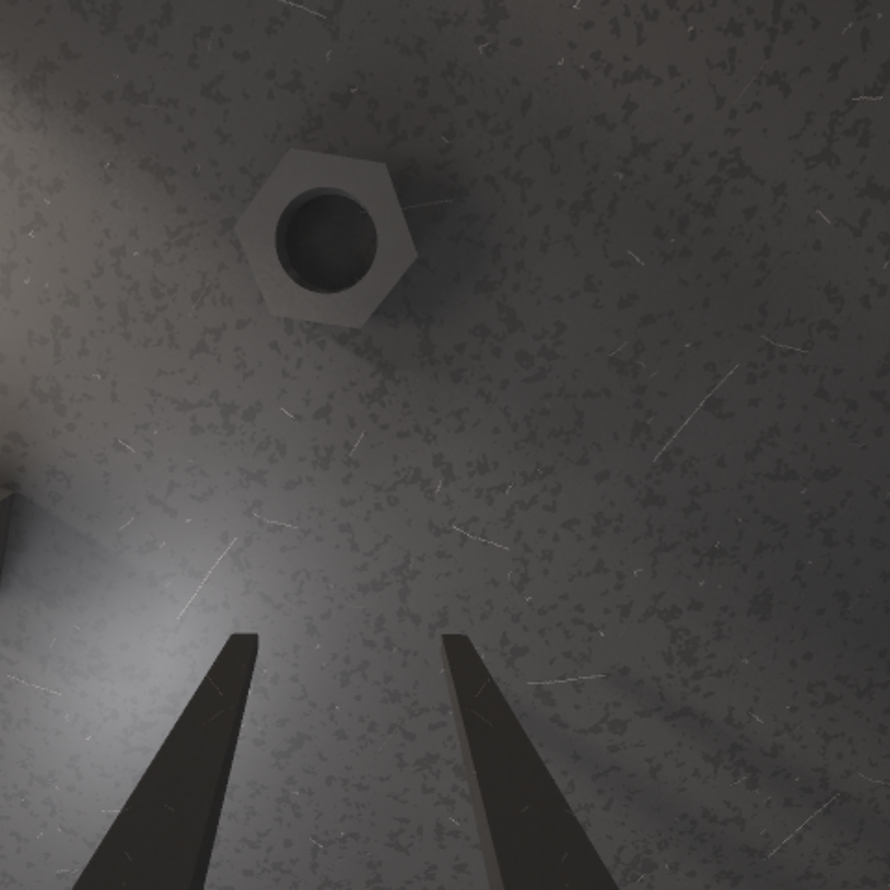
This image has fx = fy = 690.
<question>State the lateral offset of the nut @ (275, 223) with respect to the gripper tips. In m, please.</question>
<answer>0.017 metres left</answer>
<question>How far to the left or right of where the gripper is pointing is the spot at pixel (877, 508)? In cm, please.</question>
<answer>15.3 centimetres right</answer>
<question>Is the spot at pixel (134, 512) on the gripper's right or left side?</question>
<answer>left</answer>
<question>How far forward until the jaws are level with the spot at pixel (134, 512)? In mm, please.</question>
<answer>47 millimetres</answer>
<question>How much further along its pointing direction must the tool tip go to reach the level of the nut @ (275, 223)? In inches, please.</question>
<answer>1.0 inches</answer>
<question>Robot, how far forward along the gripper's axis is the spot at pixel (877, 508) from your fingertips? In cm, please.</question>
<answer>3.9 centimetres</answer>
